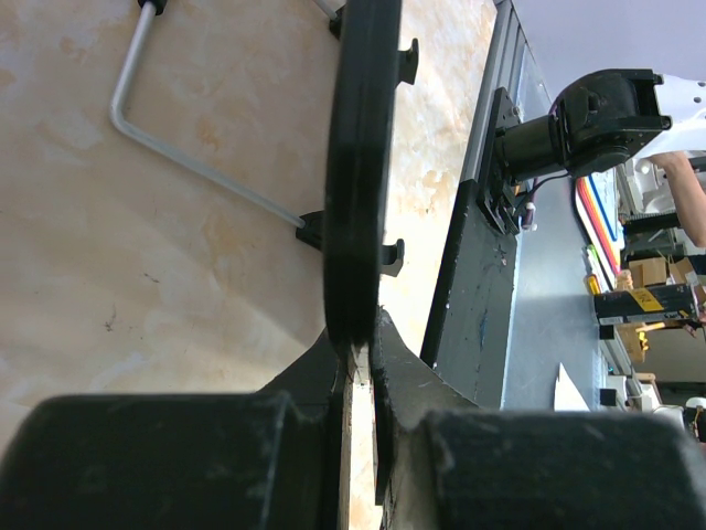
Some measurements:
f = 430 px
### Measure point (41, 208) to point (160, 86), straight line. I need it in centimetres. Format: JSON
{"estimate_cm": 7.4}

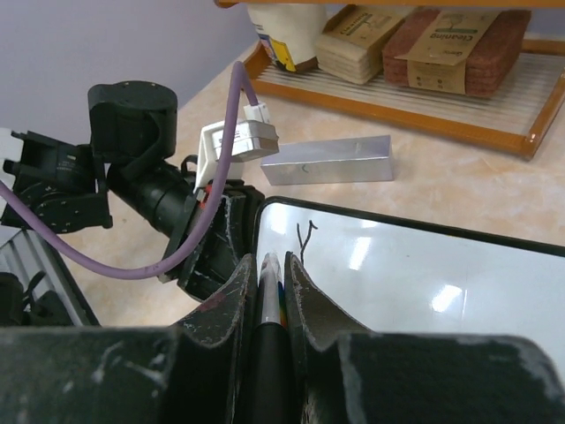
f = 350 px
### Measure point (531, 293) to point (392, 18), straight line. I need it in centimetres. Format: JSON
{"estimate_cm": 44.8}

